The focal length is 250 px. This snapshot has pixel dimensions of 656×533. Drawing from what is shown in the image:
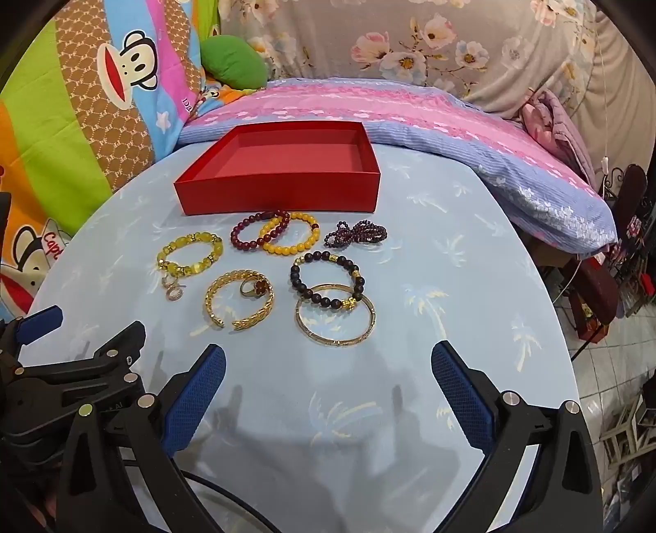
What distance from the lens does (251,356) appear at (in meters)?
0.169

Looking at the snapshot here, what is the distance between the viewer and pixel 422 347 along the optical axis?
17.4 cm

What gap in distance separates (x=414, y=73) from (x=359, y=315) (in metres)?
1.246

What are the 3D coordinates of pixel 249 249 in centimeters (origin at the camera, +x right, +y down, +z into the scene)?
(-7.9, -2.6, 24.2)

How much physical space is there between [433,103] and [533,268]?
840 millimetres

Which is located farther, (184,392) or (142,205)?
(142,205)

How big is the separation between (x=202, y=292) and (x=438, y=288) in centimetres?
21.0

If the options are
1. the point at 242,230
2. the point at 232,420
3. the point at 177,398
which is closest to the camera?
the point at 177,398

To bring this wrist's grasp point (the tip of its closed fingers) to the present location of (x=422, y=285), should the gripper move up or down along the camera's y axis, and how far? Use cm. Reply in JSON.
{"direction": "up", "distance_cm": 2.8}

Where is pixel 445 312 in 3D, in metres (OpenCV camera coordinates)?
(0.097, 0.031, 0.194)

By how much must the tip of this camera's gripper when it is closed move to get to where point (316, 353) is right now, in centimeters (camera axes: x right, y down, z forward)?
(-1.0, 1.8, 4.3)

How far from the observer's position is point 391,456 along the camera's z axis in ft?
0.402

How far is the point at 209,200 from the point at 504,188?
0.542 m

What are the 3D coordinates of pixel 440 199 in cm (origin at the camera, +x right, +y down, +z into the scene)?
(15.0, -10.4, 31.1)

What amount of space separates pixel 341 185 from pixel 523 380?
0.253 metres

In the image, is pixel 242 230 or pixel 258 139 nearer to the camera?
pixel 242 230

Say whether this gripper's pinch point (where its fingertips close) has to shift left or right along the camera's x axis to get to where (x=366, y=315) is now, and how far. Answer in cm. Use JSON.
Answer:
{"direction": "right", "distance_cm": 2.8}

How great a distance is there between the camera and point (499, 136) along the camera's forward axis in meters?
0.568

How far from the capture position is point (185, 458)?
0.113 metres

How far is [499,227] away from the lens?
27.9 cm

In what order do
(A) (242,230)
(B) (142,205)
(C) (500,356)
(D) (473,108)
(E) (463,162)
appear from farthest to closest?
(D) (473,108) > (E) (463,162) > (B) (142,205) > (A) (242,230) > (C) (500,356)

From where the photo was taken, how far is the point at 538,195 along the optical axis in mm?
399

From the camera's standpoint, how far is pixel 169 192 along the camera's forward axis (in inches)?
13.17

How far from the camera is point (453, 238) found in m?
0.257

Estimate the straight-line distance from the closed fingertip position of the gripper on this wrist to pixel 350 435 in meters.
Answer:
0.063

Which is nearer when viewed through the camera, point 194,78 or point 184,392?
point 184,392

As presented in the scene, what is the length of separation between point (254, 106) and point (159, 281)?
61.1 centimetres
